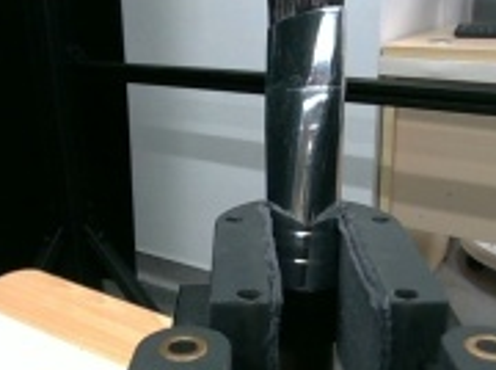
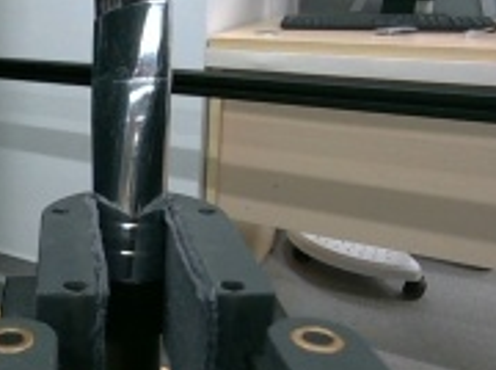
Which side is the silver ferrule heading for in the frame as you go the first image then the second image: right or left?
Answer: left
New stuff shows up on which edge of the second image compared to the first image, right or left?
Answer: right
